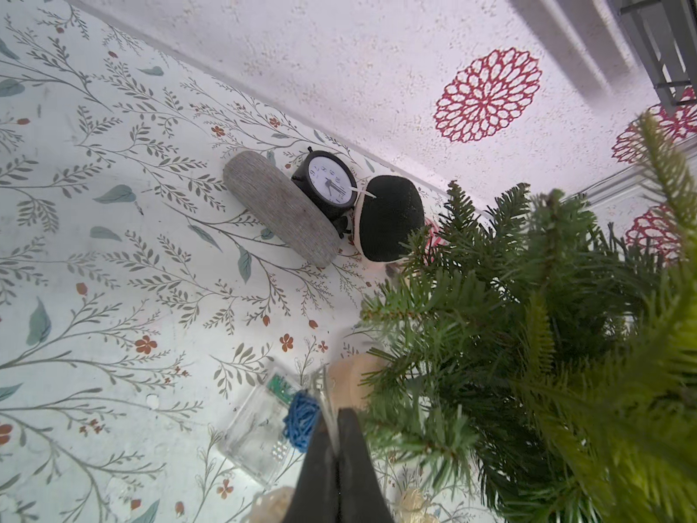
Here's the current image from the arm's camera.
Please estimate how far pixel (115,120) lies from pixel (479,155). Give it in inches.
23.3
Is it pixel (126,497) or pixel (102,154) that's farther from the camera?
pixel (102,154)
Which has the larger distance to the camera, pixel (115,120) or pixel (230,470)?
pixel (115,120)
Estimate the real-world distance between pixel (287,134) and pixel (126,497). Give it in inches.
15.8
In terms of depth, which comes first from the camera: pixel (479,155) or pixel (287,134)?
pixel (287,134)
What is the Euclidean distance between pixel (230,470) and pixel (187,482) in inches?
1.3
